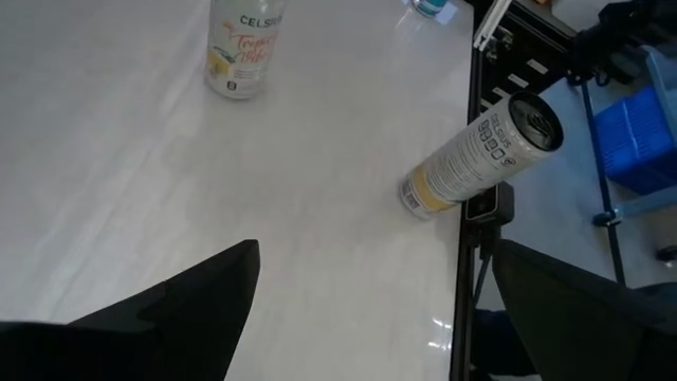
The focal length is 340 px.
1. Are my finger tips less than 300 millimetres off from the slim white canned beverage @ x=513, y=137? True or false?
true
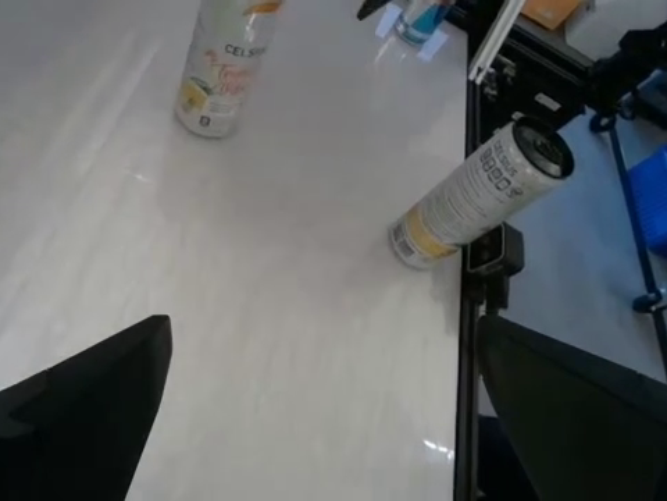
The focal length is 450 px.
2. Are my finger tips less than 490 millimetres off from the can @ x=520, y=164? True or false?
true
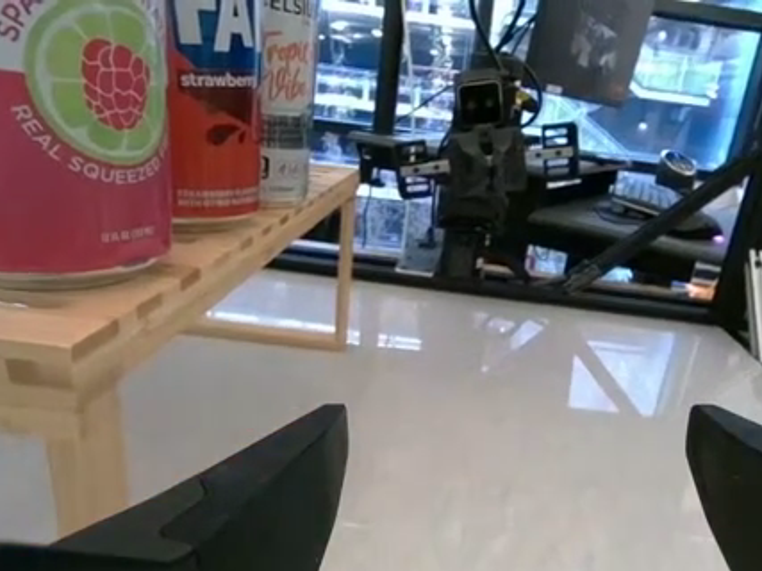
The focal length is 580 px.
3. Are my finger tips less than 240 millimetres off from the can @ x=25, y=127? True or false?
true
